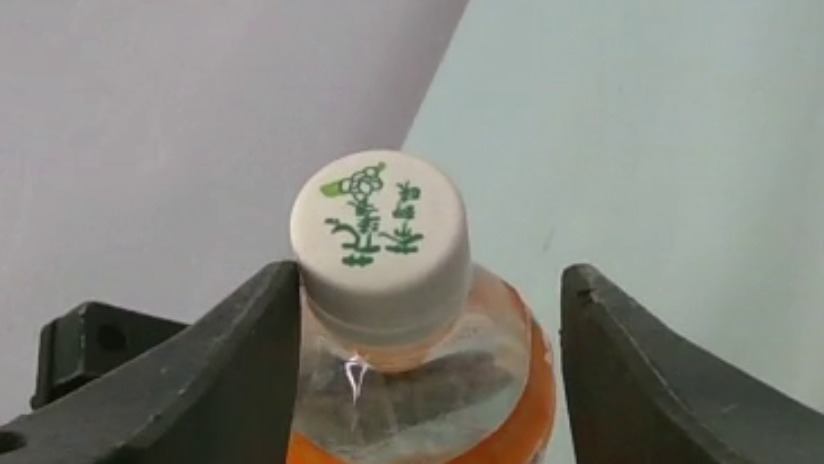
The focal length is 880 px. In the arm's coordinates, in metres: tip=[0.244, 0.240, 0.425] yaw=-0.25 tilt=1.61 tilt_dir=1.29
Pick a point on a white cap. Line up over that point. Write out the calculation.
White cap: pixel (377, 219)
Going straight down, the gripper lands at: (428, 285)
Gap right in the image ≈ -0.002 m
Gap up in the image ≈ 0.010 m
Image right, in the arm's axes = (cos(yaw), sin(yaw)) = (cos(-0.25), sin(-0.25)) = (0.969, -0.247)
Image up, in the arm's axes = (-sin(yaw), cos(yaw)) = (0.247, 0.969)
Move = gap right · image right + gap up · image up = -0.002 · (0.969, -0.247) + 0.010 · (0.247, 0.969) = (0.001, 0.010) m
Goal = tip + move = (0.244, 0.240) + (0.001, 0.010) = (0.245, 0.250) m
Length of the move = √(0.001² + 0.010²) = 0.010 m
Lined up before the move (within 0.02 m)? 0.010 < 0.02, so yes
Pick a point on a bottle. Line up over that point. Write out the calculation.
Bottle: pixel (428, 377)
Going straight down, the gripper lands at: (428, 285)
Gap right in the image ≈ -0.023 m
Gap up in the image ≈ 0.002 m
Image right, in the arm's axes = (cos(yaw), sin(yaw)) = (cos(-0.25), sin(-0.25)) = (0.969, -0.247)
Image up, in the arm's axes = (-sin(yaw), cos(yaw)) = (0.247, 0.969)
Move = gap right · image right + gap up · image up = -0.023 · (0.969, -0.247) + 0.002 · (0.247, 0.969) = (-0.022, 0.008) m
Goal = tip + move = (0.244, 0.240) + (-0.022, 0.008) = (0.222, 0.248) m
Length of the move = √((-0.022)² + 0.008²) = 0.023 m
Lined up before the move (within 0.02 m)? 0.023 ≥ 0.02, so no
